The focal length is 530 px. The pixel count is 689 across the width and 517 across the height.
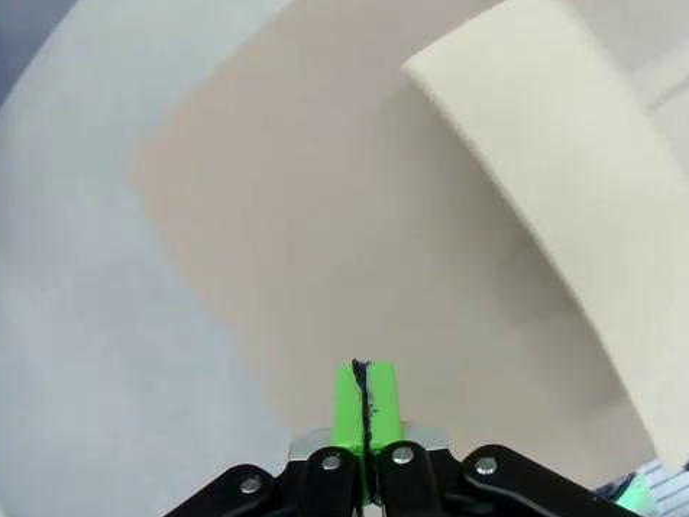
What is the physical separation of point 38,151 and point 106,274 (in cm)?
58.0

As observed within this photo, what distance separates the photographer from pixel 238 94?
517 millimetres

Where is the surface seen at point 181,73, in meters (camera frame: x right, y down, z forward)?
(-0.504, -0.576, 1.505)

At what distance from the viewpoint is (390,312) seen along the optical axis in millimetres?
513

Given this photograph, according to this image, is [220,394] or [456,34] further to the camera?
[220,394]

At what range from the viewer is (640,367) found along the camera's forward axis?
0.297 m

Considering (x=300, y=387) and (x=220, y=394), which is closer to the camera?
(x=300, y=387)

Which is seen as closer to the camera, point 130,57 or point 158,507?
point 130,57

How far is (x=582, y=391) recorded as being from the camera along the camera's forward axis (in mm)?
466

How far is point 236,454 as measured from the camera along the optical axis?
174.3 cm

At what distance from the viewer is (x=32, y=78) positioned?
172.3cm

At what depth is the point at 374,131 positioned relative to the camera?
481 mm

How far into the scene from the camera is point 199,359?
1702 millimetres

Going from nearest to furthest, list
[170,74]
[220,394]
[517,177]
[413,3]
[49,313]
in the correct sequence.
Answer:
[517,177] < [413,3] < [170,74] < [220,394] < [49,313]

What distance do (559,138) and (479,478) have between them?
26.2 centimetres

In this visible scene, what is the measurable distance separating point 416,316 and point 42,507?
114.22 inches

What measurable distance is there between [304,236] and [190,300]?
1.237m

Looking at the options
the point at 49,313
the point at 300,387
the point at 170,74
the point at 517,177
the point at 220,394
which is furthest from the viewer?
the point at 49,313

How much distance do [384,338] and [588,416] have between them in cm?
22.4

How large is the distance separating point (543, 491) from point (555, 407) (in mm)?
431

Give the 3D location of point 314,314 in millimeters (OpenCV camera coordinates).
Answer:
(-31, 59, 541)

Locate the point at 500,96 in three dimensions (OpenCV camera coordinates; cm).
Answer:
(9.7, -9.9, 30.3)

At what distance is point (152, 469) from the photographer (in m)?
1.923
